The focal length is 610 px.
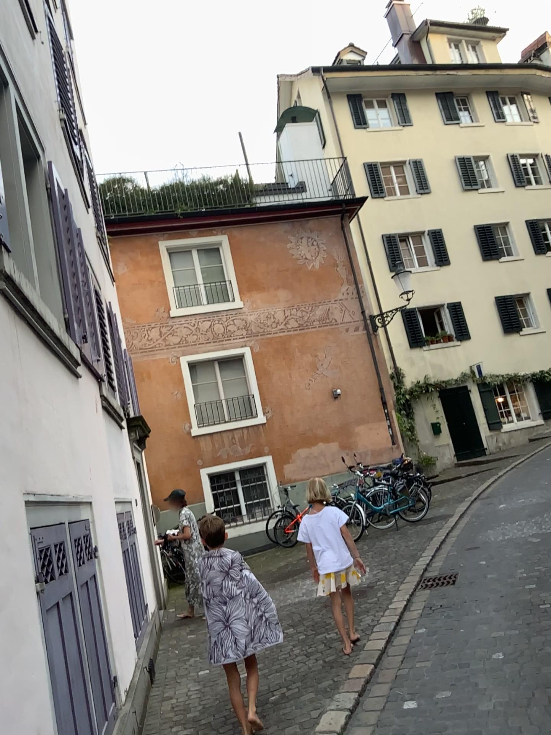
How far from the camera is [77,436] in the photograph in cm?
372

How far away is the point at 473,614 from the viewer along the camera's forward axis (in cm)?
469

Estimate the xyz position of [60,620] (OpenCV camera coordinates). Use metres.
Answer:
(-0.93, 1.09, 2.63)

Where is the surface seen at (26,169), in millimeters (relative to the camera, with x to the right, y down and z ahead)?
(-1522, -1189, 3725)

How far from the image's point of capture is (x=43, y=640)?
7.40 ft

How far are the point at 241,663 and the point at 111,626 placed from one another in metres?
0.98

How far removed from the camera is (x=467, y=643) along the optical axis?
4.20 metres

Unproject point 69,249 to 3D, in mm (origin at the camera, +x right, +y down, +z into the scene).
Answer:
(-1473, -820, 4352)

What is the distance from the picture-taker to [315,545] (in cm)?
473

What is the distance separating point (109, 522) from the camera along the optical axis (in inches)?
185

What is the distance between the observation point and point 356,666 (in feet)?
13.8

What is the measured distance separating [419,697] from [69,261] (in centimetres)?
360

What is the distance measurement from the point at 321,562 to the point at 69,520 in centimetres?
225

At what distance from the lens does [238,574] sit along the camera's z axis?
367 cm

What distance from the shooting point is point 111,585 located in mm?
4305
